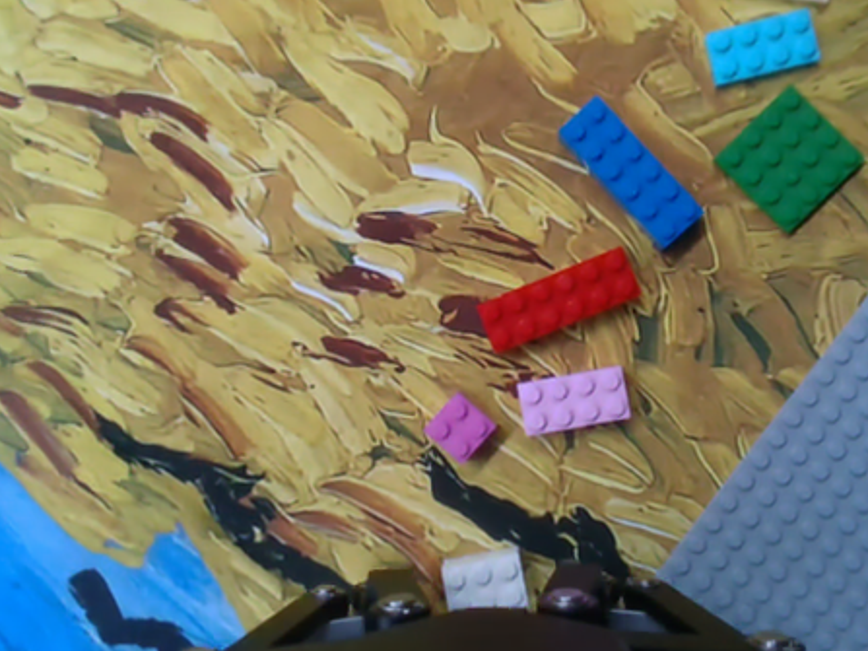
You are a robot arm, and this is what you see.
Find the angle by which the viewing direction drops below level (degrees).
83
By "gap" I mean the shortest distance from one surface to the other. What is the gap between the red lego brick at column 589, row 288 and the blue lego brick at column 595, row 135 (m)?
0.009
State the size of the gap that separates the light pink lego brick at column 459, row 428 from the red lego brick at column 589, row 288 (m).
0.017
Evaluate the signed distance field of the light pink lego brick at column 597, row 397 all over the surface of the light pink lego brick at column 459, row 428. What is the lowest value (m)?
0.009
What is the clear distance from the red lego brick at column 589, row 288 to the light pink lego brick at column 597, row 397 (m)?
0.011
